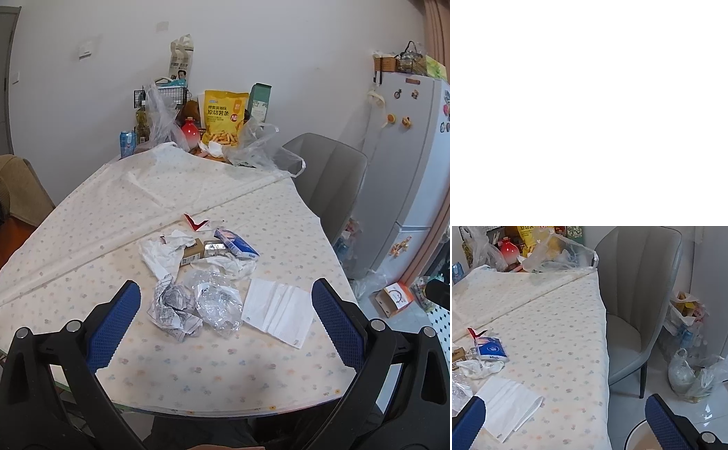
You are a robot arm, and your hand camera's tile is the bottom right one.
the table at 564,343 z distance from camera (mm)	404
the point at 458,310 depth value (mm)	570
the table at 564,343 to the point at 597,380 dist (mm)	115
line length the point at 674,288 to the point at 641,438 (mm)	1026
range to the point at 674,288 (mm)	1284
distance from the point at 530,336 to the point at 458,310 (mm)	349
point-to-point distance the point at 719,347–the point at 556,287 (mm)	988
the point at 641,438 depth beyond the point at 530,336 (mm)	216
